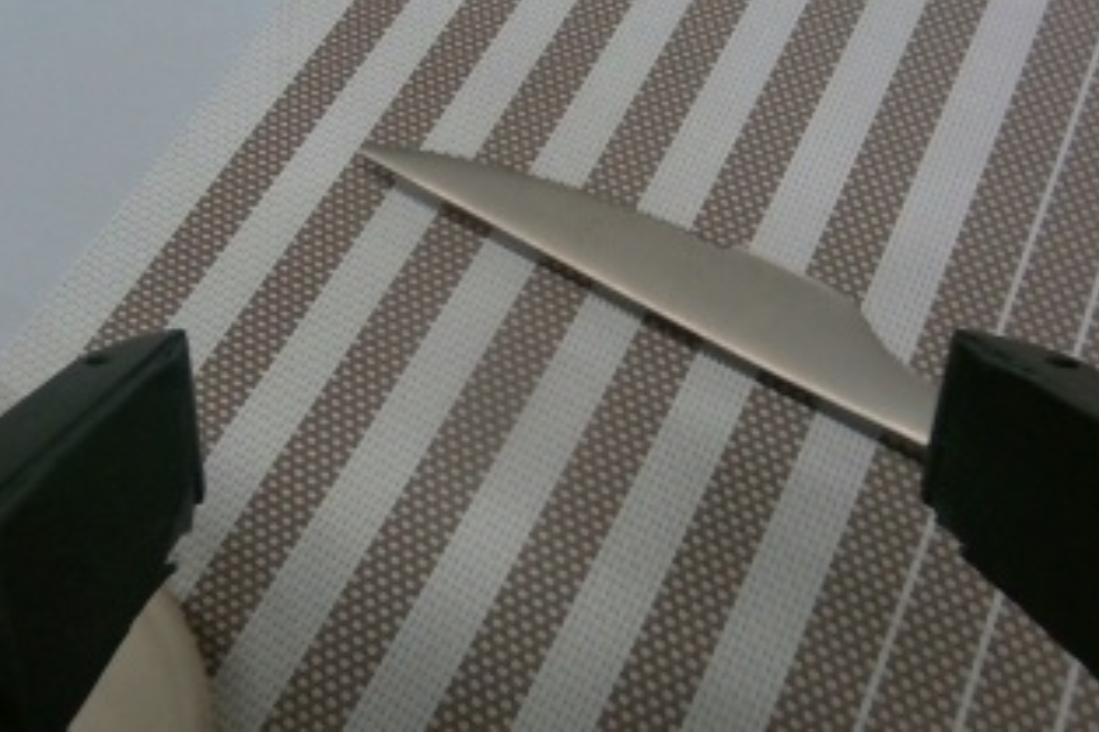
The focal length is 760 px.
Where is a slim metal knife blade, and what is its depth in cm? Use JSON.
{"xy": [775, 320], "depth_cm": 13.8}
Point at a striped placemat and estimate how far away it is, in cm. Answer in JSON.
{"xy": [537, 530], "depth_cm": 12.7}
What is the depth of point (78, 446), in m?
0.067
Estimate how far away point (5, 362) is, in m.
0.144
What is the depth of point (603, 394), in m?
0.135
